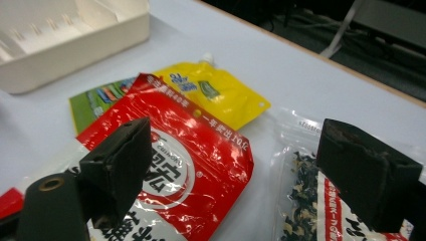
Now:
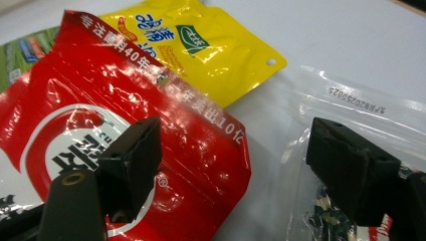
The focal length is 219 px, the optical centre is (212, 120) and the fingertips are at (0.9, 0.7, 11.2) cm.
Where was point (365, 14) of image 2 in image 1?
[319, 75]
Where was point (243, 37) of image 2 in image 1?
[242, 89]
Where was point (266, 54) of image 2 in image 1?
[258, 100]
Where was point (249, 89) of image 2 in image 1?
[248, 121]
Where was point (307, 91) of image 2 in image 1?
[285, 124]
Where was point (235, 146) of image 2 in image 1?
[243, 152]
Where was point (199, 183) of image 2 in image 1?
[222, 174]
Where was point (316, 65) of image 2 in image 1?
[290, 107]
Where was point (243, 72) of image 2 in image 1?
[244, 111]
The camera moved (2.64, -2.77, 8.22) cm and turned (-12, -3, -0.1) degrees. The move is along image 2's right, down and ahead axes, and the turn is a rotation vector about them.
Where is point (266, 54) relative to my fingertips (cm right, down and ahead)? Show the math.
Same point in image 1: (258, 100)
Lens distortion: small
Corrected for the turn = (258, 100) rotated by (12, 3, 0.1) degrees = (272, 52)
Disparity in x = 272 - 266 = 6 px, too small to triangulate
Depth: about 16.1 cm
Right of the camera = (x - centre x) * depth / focal length = (266 - 212) * 16.1 / 219 = 4.0 cm
Down from the camera = (y - centre y) * depth / focal length = (54 - 120) * 16.1 / 219 = -4.9 cm
From the fingertips = (right, down, depth) - fingertips = (4.0, -4.9, 16.1) - (0.9, 0.7, 11.2) = (3.1, -5.6, 4.9) cm
Between the fingers? no
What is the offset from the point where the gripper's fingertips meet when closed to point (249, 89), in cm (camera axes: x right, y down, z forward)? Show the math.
Same point in image 1: (248, 121)
Lens distortion: small
Corrected for the turn = (248, 121) rotated by (12, 3, 0.1) degrees = (261, 74)
Disparity in y = 74 - 89 = -15 px
Pixels from centre = 74 - 120 = -46 px
Depth = (focal length * move down - pixels from centre * move ahead) / disparity = (219 * (-2.77) - (-46) * 8.22) / (-15) = (-606.63 - (-378.12)) / (-15) = -228.51 / (-15) = 15.2 cm
Right of the camera = (x - centre x) * depth / focal length = (249 - 212) * 15.2 / 219 = 2.6 cm
Down from the camera = (y - centre y) * depth / focal length = (89 - 120) * 15.2 / 219 = -2.2 cm
From the fingertips = (right, down, depth) - fingertips = (2.6, -2.2, 15.2) - (0.9, 0.7, 11.2) = (1.7, -2.9, 4.0) cm
Between the fingers? no
